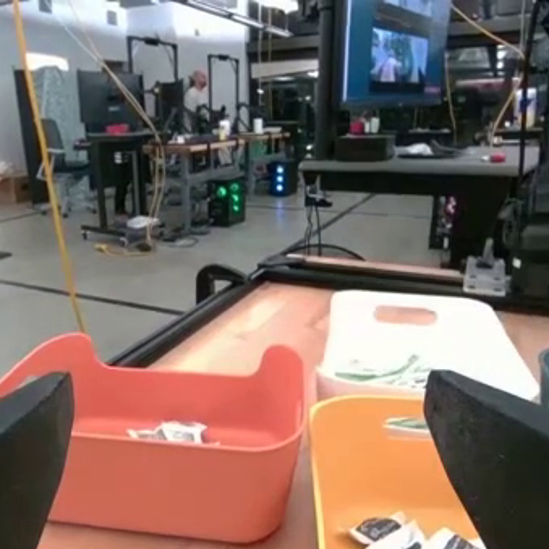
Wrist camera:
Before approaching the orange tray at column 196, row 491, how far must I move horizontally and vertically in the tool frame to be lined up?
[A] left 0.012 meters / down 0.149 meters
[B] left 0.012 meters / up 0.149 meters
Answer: A
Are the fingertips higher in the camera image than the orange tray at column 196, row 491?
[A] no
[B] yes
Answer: B
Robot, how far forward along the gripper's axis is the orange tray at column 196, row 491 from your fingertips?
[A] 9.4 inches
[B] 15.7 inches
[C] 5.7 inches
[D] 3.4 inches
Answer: C
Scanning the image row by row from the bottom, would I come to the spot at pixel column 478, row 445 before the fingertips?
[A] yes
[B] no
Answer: A
